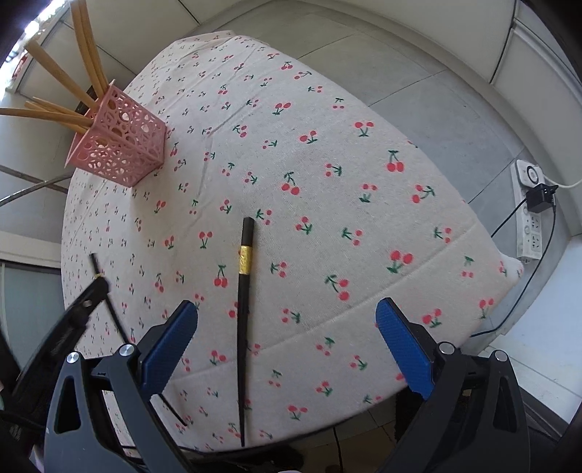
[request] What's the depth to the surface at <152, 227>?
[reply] The distance from the camera to the surface at <152, 227> is 20.1 cm.
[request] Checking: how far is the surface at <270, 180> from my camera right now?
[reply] In this image, the depth of the surface at <270, 180> is roughly 16.4 cm.
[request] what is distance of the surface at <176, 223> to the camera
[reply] Measured from the camera, the surface at <176, 223> is 18.9 cm away.
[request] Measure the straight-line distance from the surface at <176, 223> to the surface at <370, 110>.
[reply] The surface at <176, 223> and the surface at <370, 110> sit about 19.4 cm from each other.
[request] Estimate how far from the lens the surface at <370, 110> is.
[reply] The distance between the lens and the surface at <370, 110> is 14.8 cm.
